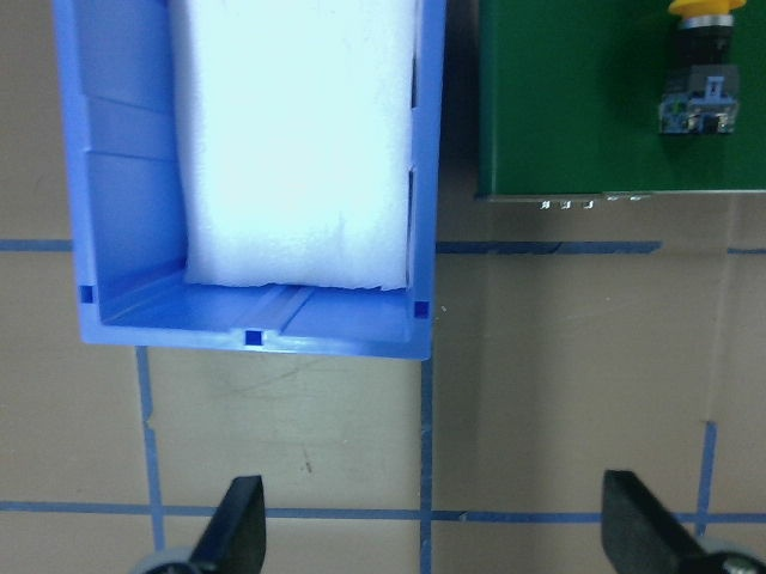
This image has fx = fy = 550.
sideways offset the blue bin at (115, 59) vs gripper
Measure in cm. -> My estimate is 17.3 cm to the left.
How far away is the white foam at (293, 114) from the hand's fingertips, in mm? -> The white foam at (293, 114) is 306 mm away.
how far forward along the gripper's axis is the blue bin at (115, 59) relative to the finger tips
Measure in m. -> About 0.184 m.
